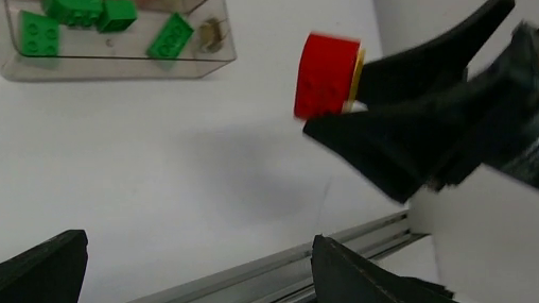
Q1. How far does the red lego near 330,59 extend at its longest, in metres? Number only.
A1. 0.046

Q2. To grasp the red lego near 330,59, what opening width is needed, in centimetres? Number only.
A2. 3.2

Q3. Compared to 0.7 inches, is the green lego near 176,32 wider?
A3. yes

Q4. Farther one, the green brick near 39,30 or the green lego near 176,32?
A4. green lego

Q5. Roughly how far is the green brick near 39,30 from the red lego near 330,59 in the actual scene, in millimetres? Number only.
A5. 264

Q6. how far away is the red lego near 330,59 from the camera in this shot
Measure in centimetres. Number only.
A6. 24.8

